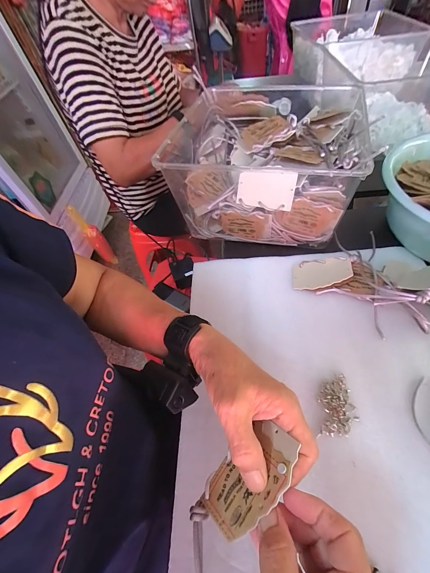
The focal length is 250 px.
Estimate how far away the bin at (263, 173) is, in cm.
45.8
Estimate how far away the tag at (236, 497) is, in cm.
19.2
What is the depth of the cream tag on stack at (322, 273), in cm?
37.9
